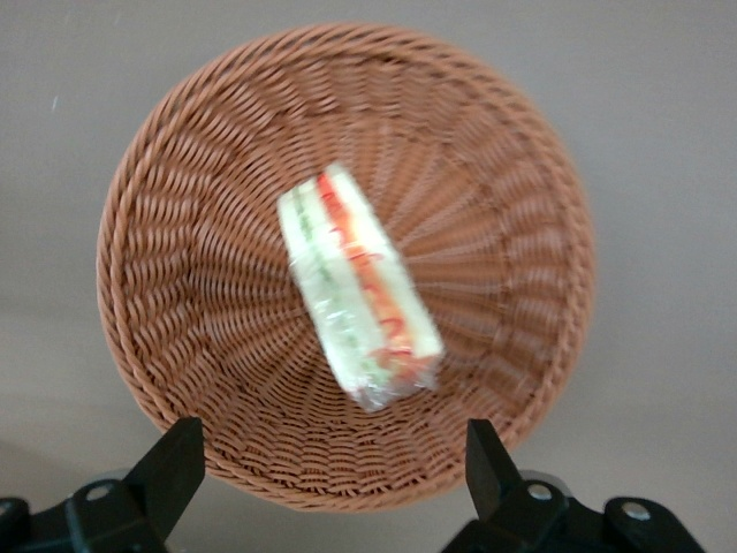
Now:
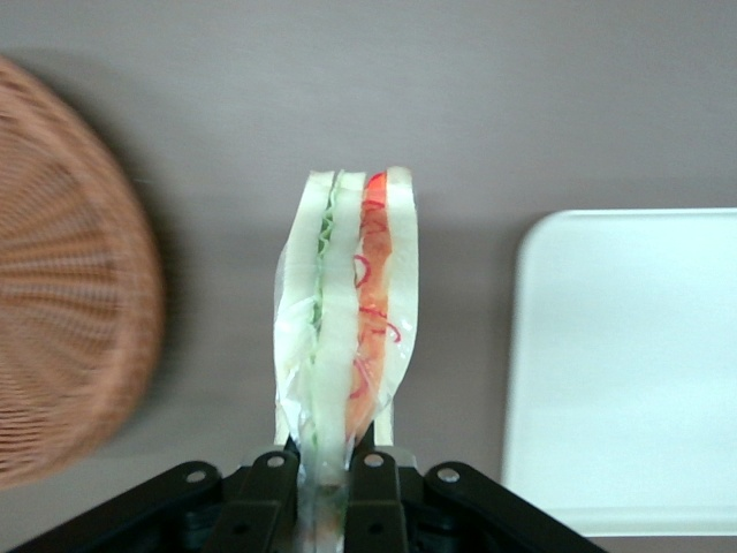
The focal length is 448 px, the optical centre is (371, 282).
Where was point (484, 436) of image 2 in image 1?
out of view
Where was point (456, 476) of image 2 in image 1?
on the gripper
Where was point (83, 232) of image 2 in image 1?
[478, 260]
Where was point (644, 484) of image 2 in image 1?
out of view
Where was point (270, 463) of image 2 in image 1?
on the gripper
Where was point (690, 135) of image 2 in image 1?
out of view
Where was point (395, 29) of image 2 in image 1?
out of view
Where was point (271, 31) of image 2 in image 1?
[697, 105]
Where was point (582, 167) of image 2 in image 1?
out of view
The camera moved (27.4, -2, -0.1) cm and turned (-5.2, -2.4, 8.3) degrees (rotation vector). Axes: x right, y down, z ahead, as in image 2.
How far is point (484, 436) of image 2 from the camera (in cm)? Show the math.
Match in image 1: out of view, so can't triangulate
Depth by eye ≈ 35.1 cm
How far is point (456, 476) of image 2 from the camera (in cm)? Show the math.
Match in image 1: it moves with the camera, so can't triangulate
Depth by eye ≈ 10.7 cm
